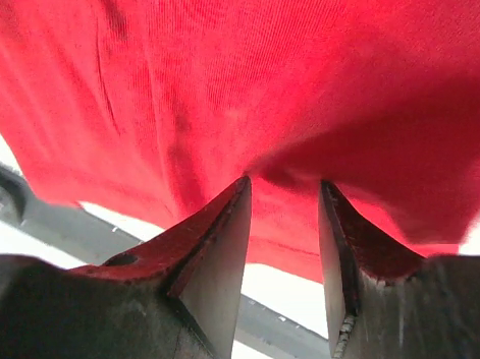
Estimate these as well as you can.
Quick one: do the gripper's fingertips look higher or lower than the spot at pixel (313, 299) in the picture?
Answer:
higher
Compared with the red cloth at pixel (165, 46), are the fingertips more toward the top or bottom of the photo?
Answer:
bottom
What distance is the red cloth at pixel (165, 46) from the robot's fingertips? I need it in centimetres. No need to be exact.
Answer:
6 cm
